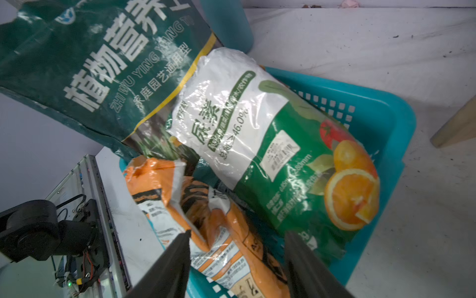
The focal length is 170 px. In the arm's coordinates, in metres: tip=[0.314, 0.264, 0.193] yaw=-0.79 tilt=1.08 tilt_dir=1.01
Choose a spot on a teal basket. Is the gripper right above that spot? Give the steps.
Teal basket: pixel (381, 123)
Where the gripper would land: (262, 247)
Error right in the picture ≈ 0.128 m
Error up in the picture ≈ 0.103 m
Picture right, in the arm's axes = (cos(yaw), sin(yaw)) = (cos(-0.79), sin(-0.79)) = (0.704, -0.710)
Picture up, in the arm's axes = (-sin(yaw), cos(yaw)) = (0.710, 0.704)
Move = error right · picture right + error up · picture up = 0.128 · (0.704, -0.710) + 0.103 · (0.710, 0.704) = (0.163, -0.018) m
New position = tip + move = (0.314, 0.264) + (0.163, -0.018) = (0.477, 0.246) m
Length of the move = √(0.163² + (-0.018)²) = 0.164 m
Lined up (within 0.02 m)? 0.164 ≥ 0.02, so no
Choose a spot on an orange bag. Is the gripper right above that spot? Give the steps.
Orange bag: pixel (159, 185)
Where the gripper would land: (262, 247)
Error right in the picture ≈ -0.050 m
Error up in the picture ≈ 0.032 m
Picture right, in the arm's axes = (cos(yaw), sin(yaw)) = (cos(-0.79), sin(-0.79)) = (0.704, -0.710)
Picture up, in the arm's axes = (-sin(yaw), cos(yaw)) = (0.710, 0.704)
Move = error right · picture right + error up · picture up = -0.050 · (0.704, -0.710) + 0.032 · (0.710, 0.704) = (-0.012, 0.058) m
New position = tip + move = (0.314, 0.264) + (-0.012, 0.058) = (0.302, 0.322) m
Length of the move = √((-0.012)² + 0.058²) = 0.059 m
Lined up (within 0.02 m)? 0.059 ≥ 0.02, so no
